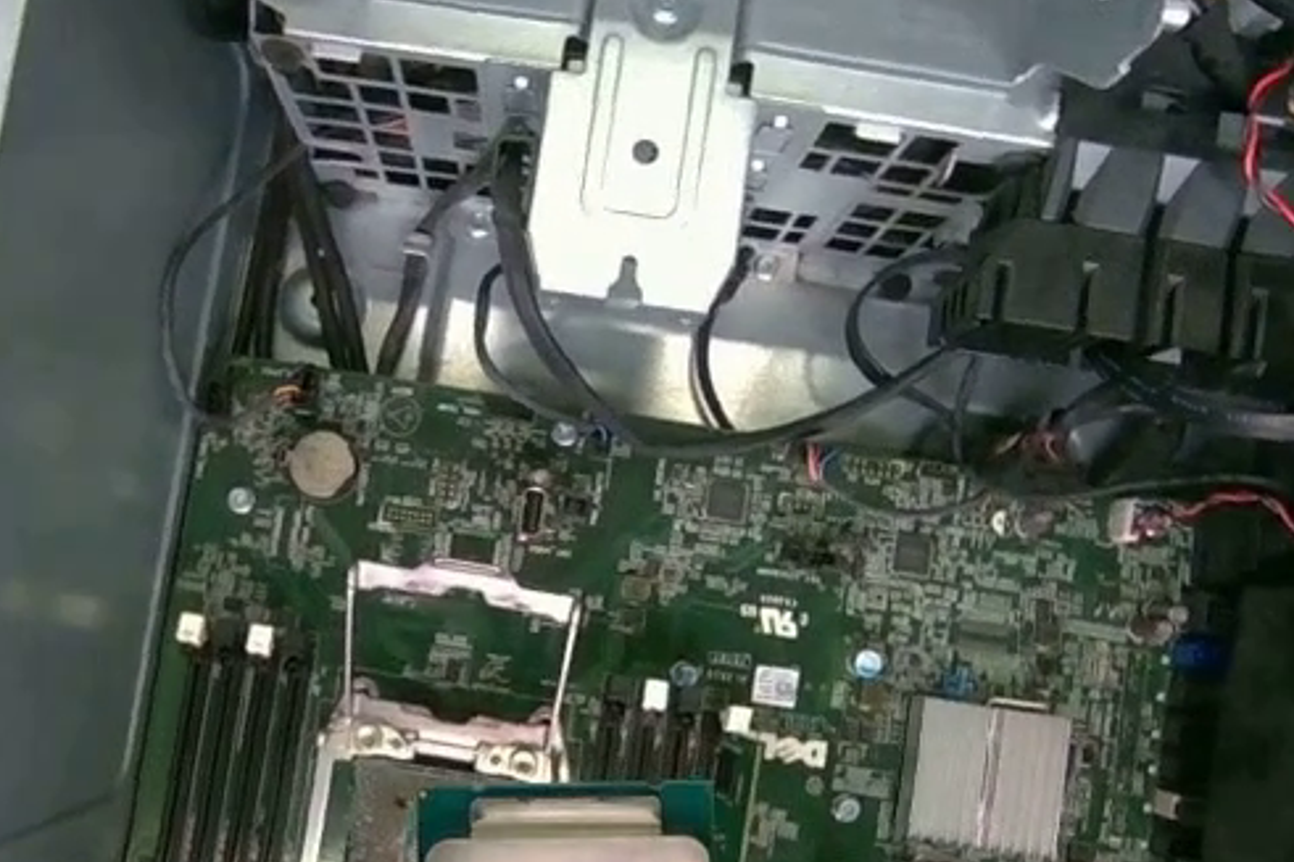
> Farther one, the heatsink or the silver drive cage?
The heatsink
> At what distance from the camera does the cpu cover appear, in cm?
32 centimetres
> Width of the heatsink greater than 6 centimetres? True or false?
False
